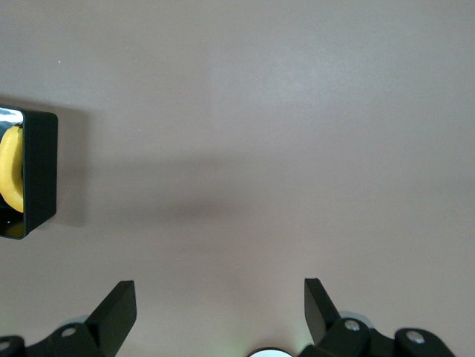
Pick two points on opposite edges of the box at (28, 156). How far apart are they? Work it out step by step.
True size ≈ 22.9 cm
Endpoints: (28, 110), (28, 233)
Size in the image = 233 − 110 = 123 px
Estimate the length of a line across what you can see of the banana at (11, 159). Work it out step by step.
True size ≈ 15.0 cm
Endpoints: (11, 126), (12, 207)
Size in the image = √((12 − 11)² + (207 − 126)²) = 81 px
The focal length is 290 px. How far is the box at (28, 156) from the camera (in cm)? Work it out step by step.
Depth = focal length × true size ÷ size in the image = 290 × 22.9 ÷ 123 = 54.0 cm
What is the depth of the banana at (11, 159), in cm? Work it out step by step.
Depth = focal length × true size ÷ size in the image = 290 × 15.0 ÷ 81 = 53.7 cm
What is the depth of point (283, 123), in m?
0.563
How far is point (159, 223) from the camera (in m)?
0.626
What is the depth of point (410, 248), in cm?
60.9
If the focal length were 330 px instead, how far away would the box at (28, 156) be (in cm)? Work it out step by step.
Depth = focal length × true size ÷ size in the image = 330 × 22.9 ÷ 123 = 61.4 cm
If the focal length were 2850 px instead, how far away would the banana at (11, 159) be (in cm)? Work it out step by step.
Depth = focal length × true size ÷ size in the image = 2850 × 15.0 ÷ 81 = 527.8 cm
